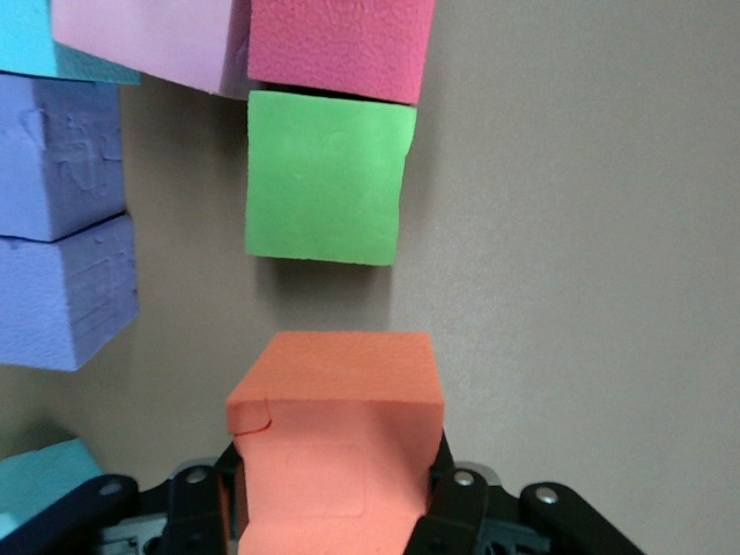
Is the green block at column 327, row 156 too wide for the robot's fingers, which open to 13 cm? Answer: No
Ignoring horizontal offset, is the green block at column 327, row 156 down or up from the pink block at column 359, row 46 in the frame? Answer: Down
